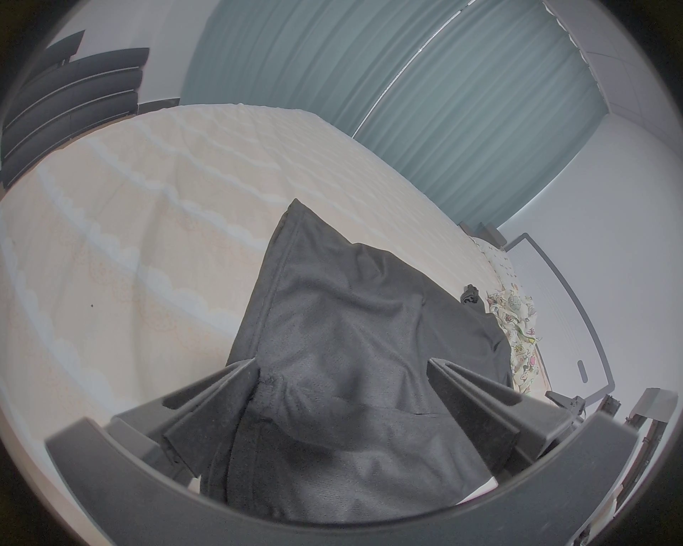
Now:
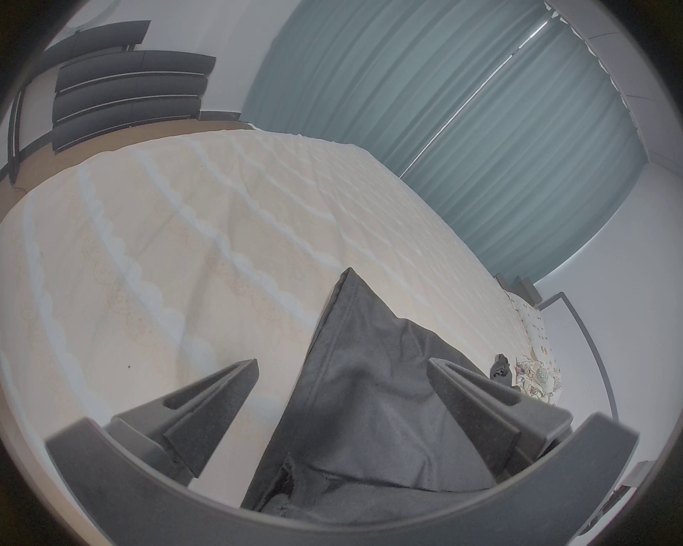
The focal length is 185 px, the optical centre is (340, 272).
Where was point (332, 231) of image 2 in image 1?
[277, 177]
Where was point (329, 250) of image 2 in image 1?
[276, 191]
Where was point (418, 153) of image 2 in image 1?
[368, 111]
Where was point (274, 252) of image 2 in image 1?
[221, 195]
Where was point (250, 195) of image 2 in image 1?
[195, 155]
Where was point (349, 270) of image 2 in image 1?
[294, 201]
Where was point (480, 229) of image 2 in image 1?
[438, 180]
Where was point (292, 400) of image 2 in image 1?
[248, 312]
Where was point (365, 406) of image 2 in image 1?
[326, 316]
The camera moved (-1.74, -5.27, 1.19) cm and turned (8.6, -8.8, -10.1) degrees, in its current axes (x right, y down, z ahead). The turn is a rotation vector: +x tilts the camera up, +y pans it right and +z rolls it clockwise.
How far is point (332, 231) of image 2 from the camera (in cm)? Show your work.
In image 1: (277, 177)
Lens distortion: too large to triangulate
Depth ≈ 26.4 cm
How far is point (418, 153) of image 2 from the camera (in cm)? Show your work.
In image 1: (368, 111)
Lens distortion: too large to triangulate
Depth ≈ 119.1 cm
